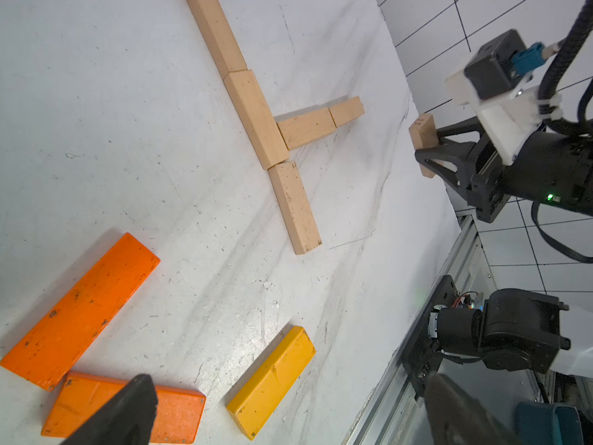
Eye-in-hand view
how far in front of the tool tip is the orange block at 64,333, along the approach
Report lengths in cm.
5.5 cm
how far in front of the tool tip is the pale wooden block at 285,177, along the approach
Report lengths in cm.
21.1 cm
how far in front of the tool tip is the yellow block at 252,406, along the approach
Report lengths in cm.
7.6 cm
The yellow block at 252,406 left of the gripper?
Yes
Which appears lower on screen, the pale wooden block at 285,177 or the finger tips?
The finger tips
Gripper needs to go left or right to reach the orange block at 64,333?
Left
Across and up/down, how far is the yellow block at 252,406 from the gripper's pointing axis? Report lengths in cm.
2.5 cm to the left, 13.1 cm down
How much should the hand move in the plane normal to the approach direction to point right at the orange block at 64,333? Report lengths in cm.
12.6 cm to the left, 3.5 cm down
